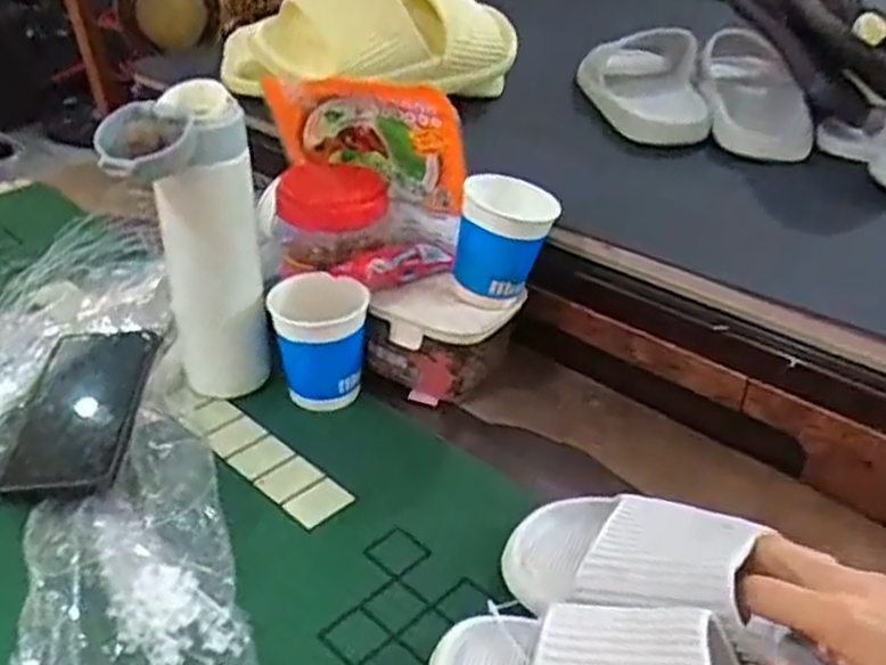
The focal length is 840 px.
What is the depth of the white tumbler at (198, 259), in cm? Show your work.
Edge pixels: (143, 102), (256, 390)
True span ≈ 21.0 cm
Span in pixels = √((256 - 143)² + (390 - 102)²) = 309 px
Depth = focal length · true span / span in pixels = 840 · 21.0 / 309 = 57.1 cm
